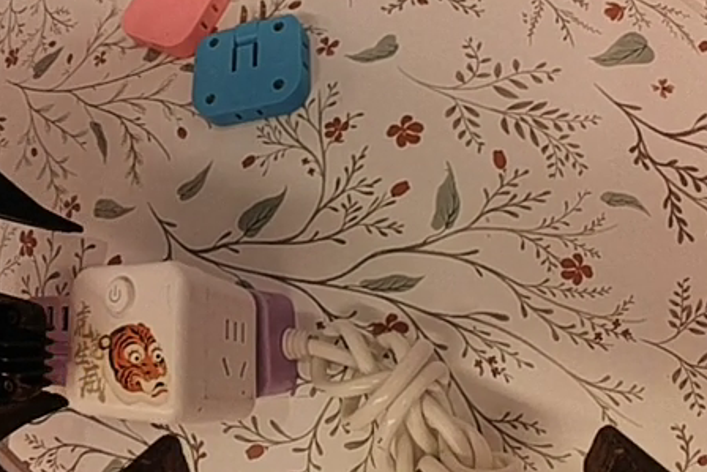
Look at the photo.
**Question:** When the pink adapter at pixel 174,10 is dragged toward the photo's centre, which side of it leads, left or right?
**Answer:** Right.

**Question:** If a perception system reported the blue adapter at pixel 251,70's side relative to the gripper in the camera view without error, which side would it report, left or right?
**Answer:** Left.

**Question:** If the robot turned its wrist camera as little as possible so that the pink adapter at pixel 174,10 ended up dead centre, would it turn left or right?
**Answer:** Left.

